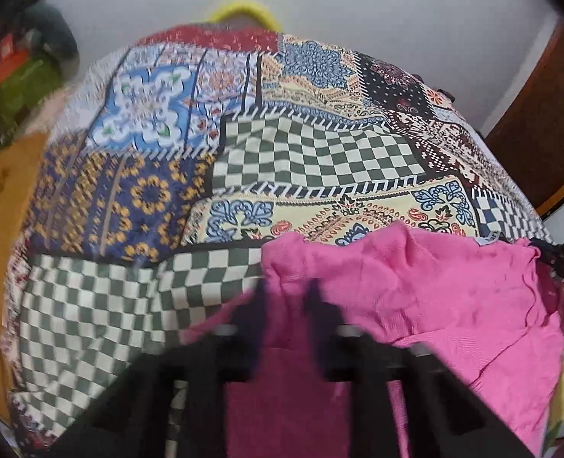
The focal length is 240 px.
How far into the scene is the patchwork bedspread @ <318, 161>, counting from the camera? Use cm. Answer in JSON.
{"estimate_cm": 22.4}
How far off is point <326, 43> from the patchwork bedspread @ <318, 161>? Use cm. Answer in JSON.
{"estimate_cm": 30.0}
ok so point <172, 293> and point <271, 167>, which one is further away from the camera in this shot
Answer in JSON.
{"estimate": "point <271, 167>"}
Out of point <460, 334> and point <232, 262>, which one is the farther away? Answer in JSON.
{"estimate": "point <232, 262>"}
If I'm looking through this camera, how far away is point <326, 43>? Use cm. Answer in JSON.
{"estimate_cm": 33.0}
